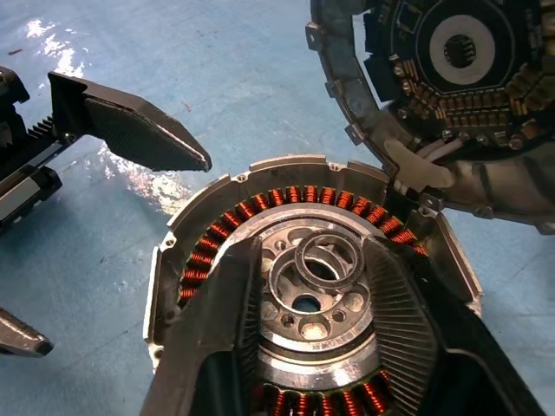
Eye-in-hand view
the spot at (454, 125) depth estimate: 3.3 inches.
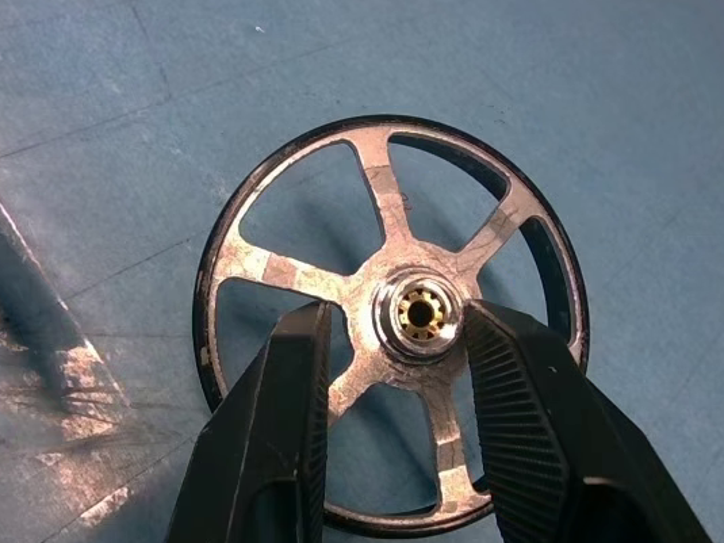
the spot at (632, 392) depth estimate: 7.1 inches.
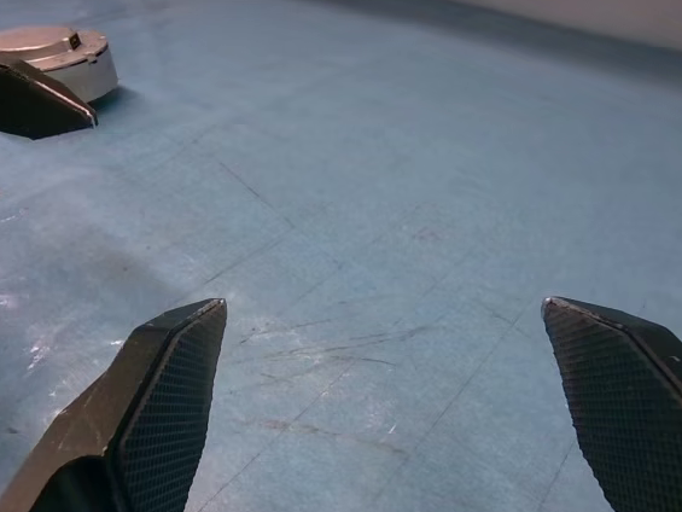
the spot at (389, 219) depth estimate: 10.8 inches.
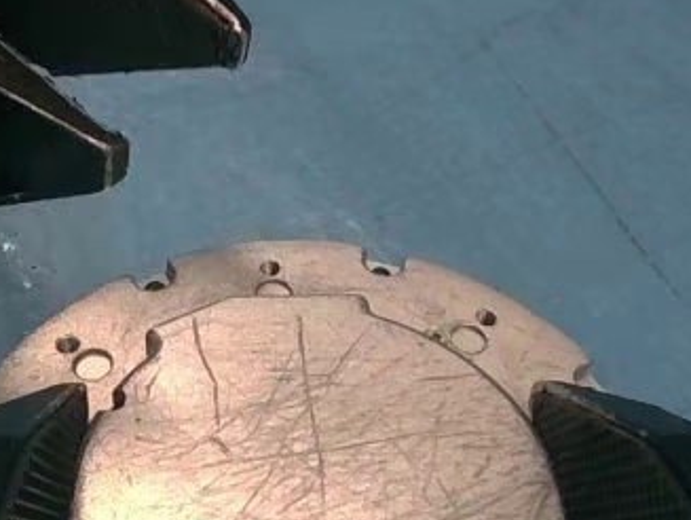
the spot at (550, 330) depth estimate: 4.6 inches.
